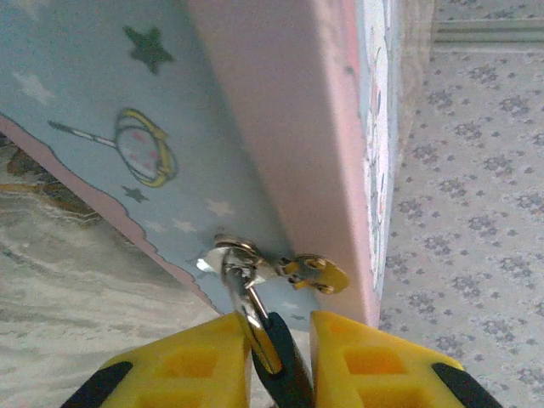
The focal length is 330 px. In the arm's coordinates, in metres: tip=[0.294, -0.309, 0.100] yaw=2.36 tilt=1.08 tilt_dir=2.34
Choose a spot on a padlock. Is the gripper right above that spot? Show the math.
Padlock: at (280, 365)
Spot straight below the gripper: (90, 248)
Offset right in the picture ≈ -0.014 m, after correcting for the viewing angle (in raw pixels, the point is right of the landing spot)
Offset up in the picture ≈ 0.004 m
Picture right, in the arm's axes = (cos(yaw), sin(yaw)) = (cos(2.36), sin(2.36)) = (-0.710, 0.704)
Picture up, in the arm's axes = (-sin(yaw), cos(yaw)) = (-0.704, -0.710)
Move = offset right * picture right + offset up * picture up = -0.014 * (-0.710, 0.704) + 0.004 * (-0.704, -0.710) = (0.007, -0.013) m
New position = tip + move = (0.294, -0.309) + (0.007, -0.013) = (0.301, -0.322) m
Length of the move = sqrt(0.007^2 + (-0.013)^2) = 0.015 m
Lined up (within 0.02 m)? 0.015 < 0.02, so yes
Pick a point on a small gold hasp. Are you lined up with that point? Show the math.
Small gold hasp: at (321, 274)
Spot straight below the gripper: (90, 248)
Offset right in the picture ≈ 0.006 m
Offset up in the picture ≈ 0.018 m, after correcting for the viewing angle (in raw pixels, the point is below the landing spot)
Picture right, in the arm's axes = (cos(yaw), sin(yaw)) = (cos(2.36), sin(2.36)) = (-0.710, 0.704)
Picture up, in the arm's axes = (-sin(yaw), cos(yaw)) = (-0.704, -0.710)
Move = offset right * picture right + offset up * picture up = 0.006 * (-0.710, 0.704) + 0.018 * (-0.704, -0.710) = (-0.017, -0.009) m
New position = tip + move = (0.294, -0.309) + (-0.017, -0.009) = (0.277, -0.318) m
Length of the move = sqrt((-0.017)^2 + (-0.009)^2) = 0.019 m
Lined up (within 0.02 m)? 0.019 < 0.02, so yes
